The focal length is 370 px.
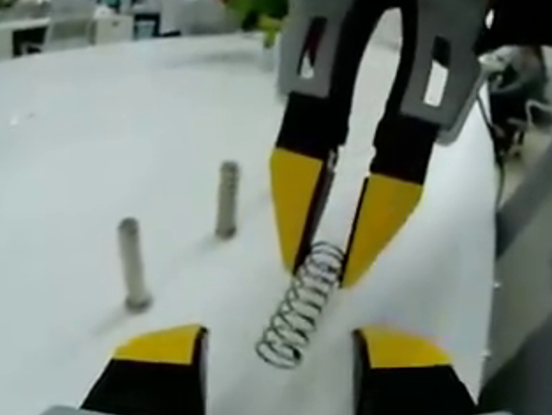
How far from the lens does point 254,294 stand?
0.24 m

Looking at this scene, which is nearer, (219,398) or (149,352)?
(149,352)

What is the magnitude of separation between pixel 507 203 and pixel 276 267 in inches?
10.78

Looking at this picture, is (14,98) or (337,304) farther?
(14,98)

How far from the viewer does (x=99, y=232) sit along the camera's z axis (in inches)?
10.46

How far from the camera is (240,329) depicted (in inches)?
8.25

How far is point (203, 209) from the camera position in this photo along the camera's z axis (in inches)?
12.39

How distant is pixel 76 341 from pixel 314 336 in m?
0.14

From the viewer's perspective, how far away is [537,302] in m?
0.22

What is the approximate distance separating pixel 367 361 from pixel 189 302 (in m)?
0.15

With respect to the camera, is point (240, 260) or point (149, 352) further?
point (240, 260)

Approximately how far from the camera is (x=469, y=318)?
229 mm

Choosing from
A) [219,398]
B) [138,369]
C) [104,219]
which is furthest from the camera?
[104,219]

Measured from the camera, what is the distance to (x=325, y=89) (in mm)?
132

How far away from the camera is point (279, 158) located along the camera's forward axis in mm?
138

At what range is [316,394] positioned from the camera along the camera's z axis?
176mm

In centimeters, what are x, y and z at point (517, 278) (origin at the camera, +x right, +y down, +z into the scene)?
(20.4, 6.8, 26.9)

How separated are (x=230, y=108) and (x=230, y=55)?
1.850ft

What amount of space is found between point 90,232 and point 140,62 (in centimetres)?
73.9

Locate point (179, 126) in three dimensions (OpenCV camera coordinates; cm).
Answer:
(-13.1, -10.7, 48.3)

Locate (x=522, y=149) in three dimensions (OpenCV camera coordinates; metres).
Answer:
(2.402, -0.490, 3.042)

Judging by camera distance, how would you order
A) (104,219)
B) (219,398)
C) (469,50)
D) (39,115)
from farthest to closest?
(39,115) > (104,219) > (219,398) > (469,50)

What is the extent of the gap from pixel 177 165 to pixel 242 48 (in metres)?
0.98
